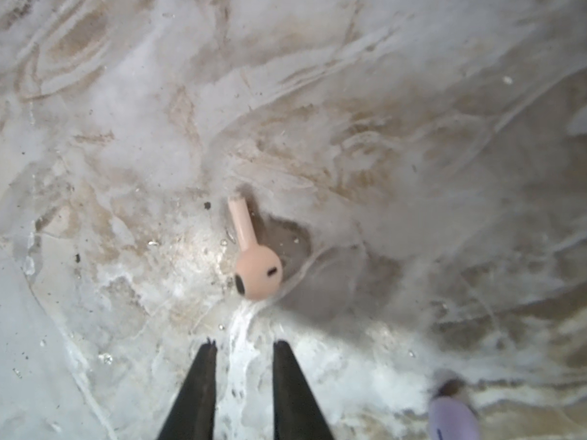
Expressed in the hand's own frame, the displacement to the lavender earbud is 6.2 cm to the right, 2.0 cm down and 0.8 cm back.
